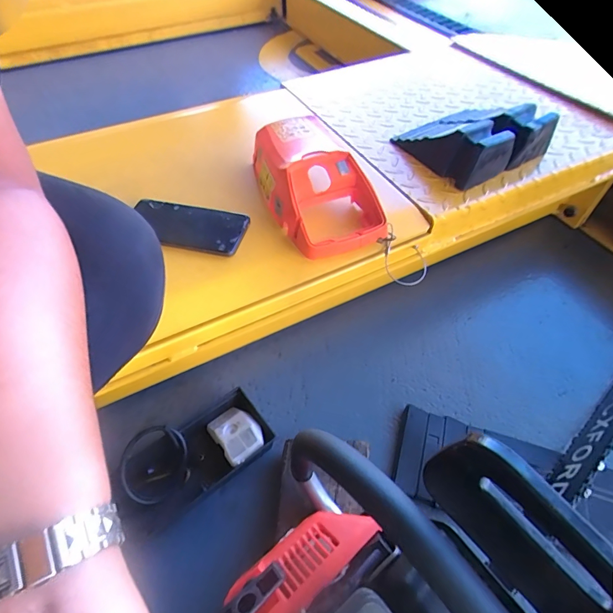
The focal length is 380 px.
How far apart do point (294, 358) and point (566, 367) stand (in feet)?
1.399

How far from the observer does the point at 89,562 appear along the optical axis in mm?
161

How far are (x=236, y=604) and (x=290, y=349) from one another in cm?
39.6

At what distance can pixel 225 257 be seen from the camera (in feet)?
1.598

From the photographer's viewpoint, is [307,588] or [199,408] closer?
[307,588]

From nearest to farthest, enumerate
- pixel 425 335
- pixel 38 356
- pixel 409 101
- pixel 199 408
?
pixel 38 356, pixel 199 408, pixel 425 335, pixel 409 101

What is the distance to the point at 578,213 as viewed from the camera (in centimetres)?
74.1

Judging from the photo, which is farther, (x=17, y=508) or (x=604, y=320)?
(x=604, y=320)

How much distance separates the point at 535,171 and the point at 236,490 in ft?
2.091

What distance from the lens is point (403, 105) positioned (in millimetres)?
719

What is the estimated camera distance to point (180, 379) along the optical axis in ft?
1.929

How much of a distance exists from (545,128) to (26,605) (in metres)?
0.711

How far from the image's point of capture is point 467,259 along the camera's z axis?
28.87 inches

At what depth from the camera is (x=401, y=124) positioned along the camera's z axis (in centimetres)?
68.8

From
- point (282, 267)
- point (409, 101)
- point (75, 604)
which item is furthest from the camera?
point (409, 101)

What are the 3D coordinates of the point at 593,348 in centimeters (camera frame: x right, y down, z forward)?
(46.4, 6.8, 61.7)

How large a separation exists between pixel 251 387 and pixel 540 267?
585 mm

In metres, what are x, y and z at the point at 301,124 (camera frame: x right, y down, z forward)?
(-0.008, -0.268, 0.562)

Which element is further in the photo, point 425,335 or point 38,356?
point 425,335

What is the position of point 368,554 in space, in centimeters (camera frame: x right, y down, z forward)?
(5.0, 19.9, 30.5)

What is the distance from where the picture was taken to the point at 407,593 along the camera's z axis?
267mm

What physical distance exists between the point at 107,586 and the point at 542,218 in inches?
35.09
